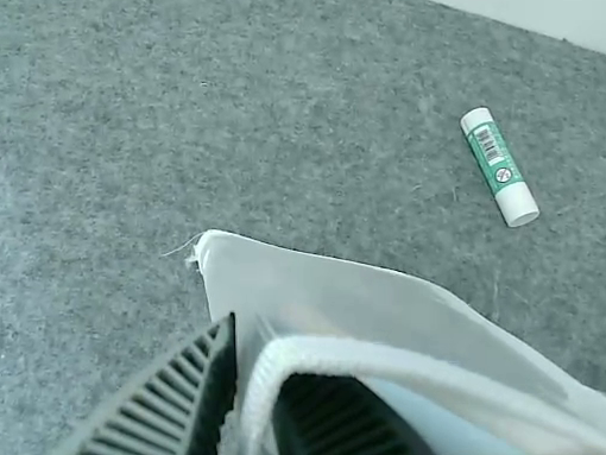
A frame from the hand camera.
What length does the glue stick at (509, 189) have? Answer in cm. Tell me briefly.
The estimate for the length of the glue stick at (509, 189) is 9.9 cm.
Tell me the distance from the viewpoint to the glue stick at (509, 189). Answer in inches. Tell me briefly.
The camera sees the glue stick at (509, 189) at a depth of 15.1 in.
